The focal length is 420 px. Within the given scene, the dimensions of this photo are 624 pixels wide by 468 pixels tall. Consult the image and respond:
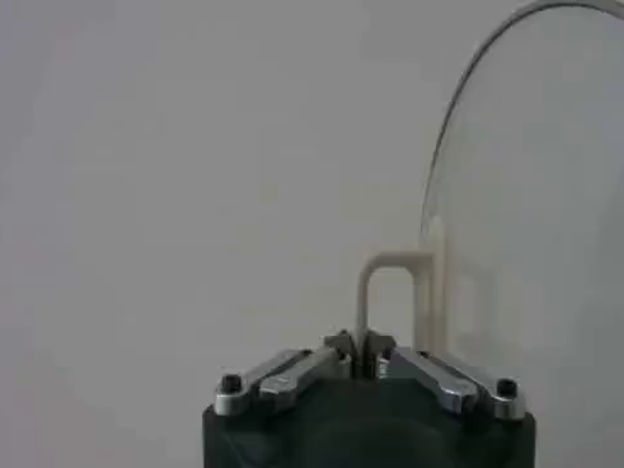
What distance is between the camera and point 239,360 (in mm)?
482

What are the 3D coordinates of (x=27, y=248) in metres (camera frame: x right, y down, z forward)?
(-0.330, 0.017, 0.504)

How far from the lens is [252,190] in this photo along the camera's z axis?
47.1 centimetres

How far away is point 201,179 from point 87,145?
14.2cm

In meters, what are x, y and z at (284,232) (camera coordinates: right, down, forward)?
(-0.030, -0.002, 0.468)

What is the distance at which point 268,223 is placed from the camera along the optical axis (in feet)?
1.542

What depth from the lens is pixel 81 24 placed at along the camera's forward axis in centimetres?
51.3

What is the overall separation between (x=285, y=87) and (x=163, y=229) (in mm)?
211

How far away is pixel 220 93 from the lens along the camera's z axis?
18.81 inches

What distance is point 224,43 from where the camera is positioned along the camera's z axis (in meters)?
0.481

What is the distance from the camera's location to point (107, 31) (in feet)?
1.664

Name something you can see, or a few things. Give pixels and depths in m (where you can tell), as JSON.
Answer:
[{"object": "plain white wall", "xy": [136, 165], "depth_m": 0.486}, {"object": "cover", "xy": [595, 256]}]

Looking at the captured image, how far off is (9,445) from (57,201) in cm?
30.2

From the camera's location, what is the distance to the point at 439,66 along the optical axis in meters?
0.450

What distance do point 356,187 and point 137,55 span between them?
0.977 feet
